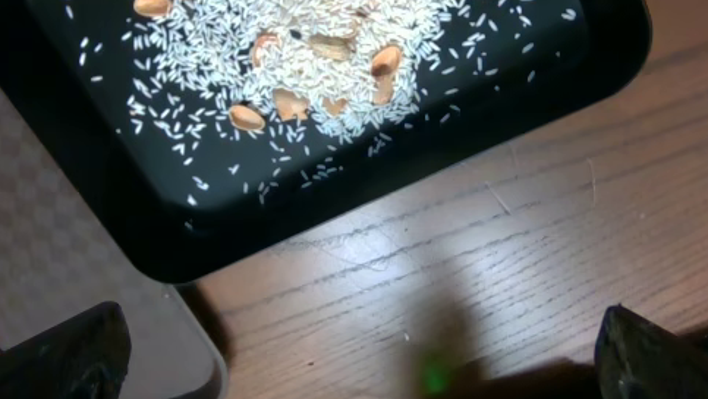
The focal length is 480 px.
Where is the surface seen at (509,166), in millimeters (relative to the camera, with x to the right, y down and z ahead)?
(84, -18, 257)

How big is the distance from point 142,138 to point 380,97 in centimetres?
13.6

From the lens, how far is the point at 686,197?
0.838 ft

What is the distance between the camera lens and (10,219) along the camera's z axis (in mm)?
297

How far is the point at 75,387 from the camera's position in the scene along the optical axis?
0.08 m

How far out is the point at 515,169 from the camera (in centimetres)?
25.8

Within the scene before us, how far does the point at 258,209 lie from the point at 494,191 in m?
0.13

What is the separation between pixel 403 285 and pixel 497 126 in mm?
118

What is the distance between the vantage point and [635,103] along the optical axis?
238mm

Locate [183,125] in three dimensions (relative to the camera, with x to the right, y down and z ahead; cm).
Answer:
(-9.4, -4.1, 26.2)

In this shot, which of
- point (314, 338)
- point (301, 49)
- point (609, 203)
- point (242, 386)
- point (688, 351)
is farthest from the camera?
point (242, 386)

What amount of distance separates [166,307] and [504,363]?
0.22 metres

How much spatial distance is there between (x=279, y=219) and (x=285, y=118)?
0.182ft

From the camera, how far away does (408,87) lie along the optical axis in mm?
241

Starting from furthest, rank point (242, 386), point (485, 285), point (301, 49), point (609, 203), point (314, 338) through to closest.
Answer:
point (242, 386), point (314, 338), point (485, 285), point (609, 203), point (301, 49)

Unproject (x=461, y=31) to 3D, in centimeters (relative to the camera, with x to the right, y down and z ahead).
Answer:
(5.2, -8.2, 22.8)

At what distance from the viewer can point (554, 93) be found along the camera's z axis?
8.80 inches

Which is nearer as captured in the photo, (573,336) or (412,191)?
(412,191)

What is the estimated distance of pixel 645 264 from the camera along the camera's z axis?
10.80 inches

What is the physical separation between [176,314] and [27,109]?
154 mm

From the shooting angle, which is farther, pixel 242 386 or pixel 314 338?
pixel 242 386

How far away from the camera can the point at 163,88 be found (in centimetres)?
25.4

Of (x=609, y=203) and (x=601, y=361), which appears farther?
(x=609, y=203)
